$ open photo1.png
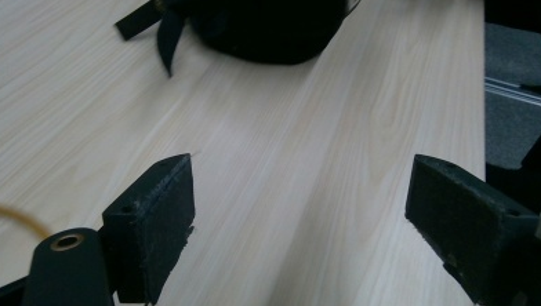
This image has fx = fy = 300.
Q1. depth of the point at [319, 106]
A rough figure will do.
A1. Around 9 inches

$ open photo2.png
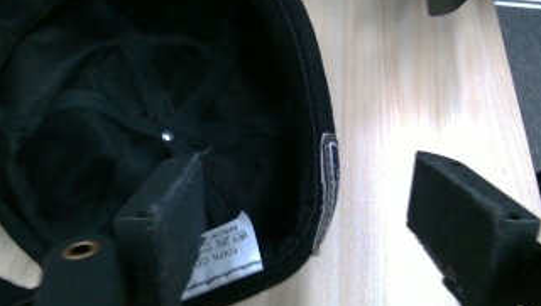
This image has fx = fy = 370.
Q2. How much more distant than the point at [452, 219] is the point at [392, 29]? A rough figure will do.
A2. Around 6 inches

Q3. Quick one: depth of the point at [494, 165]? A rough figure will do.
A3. Around 8 inches

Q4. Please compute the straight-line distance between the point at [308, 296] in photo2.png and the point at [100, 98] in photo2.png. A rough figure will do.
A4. Around 6 inches

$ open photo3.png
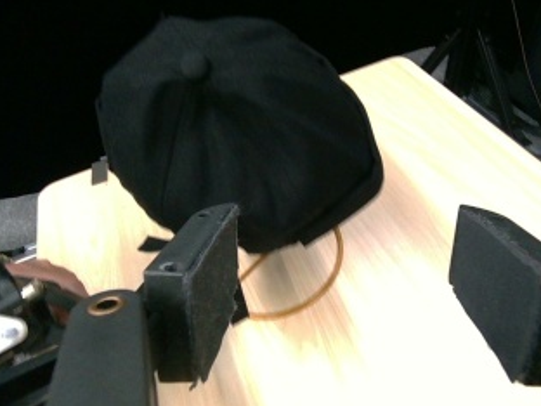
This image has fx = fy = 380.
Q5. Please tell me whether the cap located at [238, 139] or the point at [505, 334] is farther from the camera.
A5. The cap located at [238, 139]

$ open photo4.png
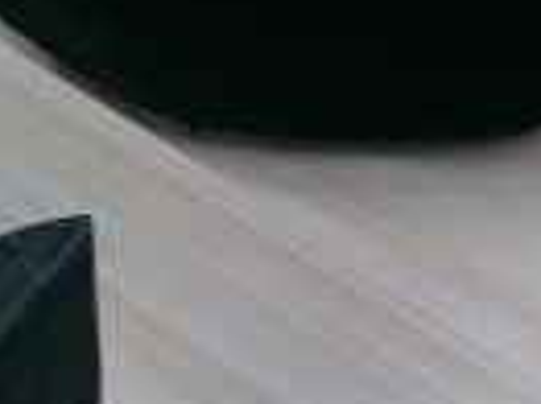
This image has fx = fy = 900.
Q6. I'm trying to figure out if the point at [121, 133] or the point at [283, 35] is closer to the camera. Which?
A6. The point at [283, 35]

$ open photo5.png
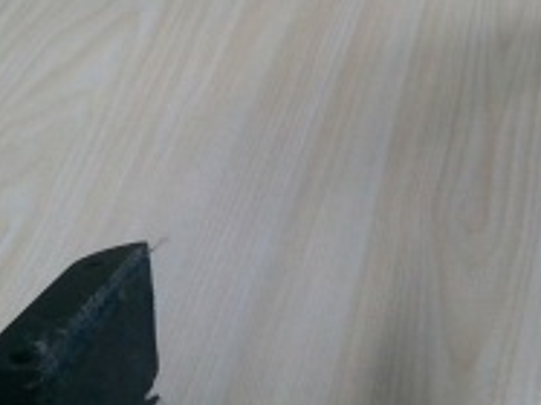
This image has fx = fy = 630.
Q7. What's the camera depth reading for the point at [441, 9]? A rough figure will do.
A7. Around 12 inches

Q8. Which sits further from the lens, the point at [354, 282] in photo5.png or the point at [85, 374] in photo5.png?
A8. The point at [354, 282] in photo5.png

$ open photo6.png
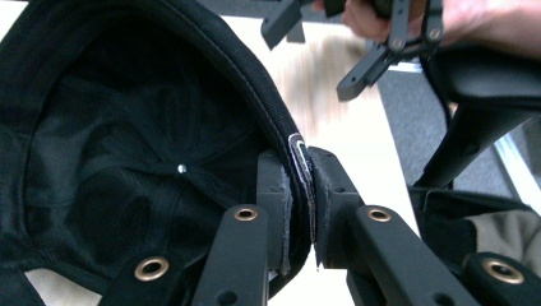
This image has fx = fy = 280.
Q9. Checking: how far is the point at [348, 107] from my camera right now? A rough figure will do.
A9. Around 11 inches

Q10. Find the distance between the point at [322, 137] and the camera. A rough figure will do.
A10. Around 10 inches

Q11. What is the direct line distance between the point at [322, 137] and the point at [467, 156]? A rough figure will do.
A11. Around 12 inches

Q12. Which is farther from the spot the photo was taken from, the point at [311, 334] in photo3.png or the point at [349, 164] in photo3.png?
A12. The point at [311, 334] in photo3.png

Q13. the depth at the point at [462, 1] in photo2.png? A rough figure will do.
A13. Around 7 inches

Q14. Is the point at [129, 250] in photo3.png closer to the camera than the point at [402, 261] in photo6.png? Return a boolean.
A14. False

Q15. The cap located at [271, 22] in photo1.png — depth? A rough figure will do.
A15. Around 9 inches

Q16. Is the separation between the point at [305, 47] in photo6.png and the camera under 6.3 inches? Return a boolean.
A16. False

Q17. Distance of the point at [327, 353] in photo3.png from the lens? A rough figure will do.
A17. Around 14 inches

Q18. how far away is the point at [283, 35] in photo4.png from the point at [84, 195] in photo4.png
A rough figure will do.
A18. Around 2 inches

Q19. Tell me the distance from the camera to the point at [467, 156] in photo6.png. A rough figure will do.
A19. Around 16 inches

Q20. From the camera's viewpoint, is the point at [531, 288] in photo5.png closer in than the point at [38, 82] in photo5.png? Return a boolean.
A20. True

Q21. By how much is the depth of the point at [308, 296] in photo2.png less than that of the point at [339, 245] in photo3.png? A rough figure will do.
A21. 9 inches

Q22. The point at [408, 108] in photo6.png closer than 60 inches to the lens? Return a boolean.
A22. True

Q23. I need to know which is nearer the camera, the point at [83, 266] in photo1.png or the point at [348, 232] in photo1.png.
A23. The point at [83, 266] in photo1.png

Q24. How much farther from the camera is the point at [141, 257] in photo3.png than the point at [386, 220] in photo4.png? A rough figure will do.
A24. 11 inches

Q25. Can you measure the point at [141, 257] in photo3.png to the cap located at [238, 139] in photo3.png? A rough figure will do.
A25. Around 11 inches

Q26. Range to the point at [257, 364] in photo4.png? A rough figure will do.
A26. Around 6 inches

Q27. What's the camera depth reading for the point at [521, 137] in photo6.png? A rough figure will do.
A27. Around 42 inches

